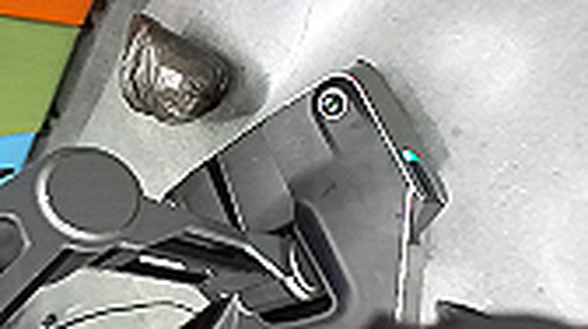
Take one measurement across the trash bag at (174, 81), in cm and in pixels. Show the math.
True span ≈ 28.1 cm
Endpoints: (125, 54), (214, 103)
Apparent span = √((214 − 125)² + (103 − 54)²) = 102 px
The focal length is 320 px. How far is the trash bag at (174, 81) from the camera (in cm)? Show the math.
Depth = focal length × true span / apparent span = 320 × 28.1 / 102 = 88.2 cm
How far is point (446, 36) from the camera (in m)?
0.721
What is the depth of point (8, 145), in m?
1.348
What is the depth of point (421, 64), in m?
0.753
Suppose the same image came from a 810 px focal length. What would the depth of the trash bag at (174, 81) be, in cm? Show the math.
Depth = focal length × true span / apparent span = 810 × 28.1 / 102 = 223.1 cm
